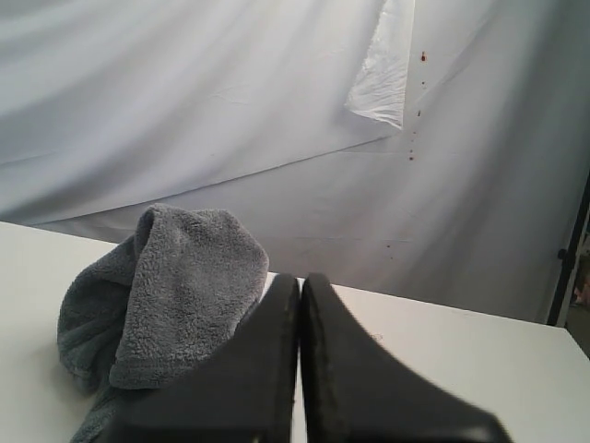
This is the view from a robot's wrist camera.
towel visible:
yes
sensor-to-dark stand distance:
115.5 centimeters
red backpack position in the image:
not in frame
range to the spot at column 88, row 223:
130.0 centimeters
